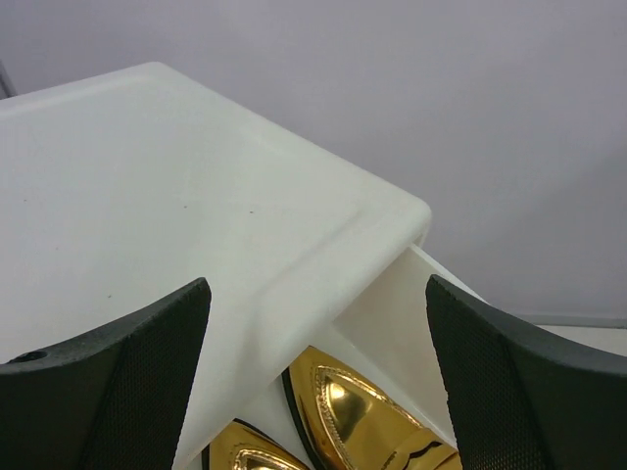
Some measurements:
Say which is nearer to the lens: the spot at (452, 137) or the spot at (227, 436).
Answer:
spot at (227, 436)
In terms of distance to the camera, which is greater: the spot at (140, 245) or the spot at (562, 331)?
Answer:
spot at (562, 331)
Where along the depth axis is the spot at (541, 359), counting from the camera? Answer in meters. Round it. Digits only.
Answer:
0.07
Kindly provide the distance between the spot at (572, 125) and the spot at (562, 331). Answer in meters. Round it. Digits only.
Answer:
0.49
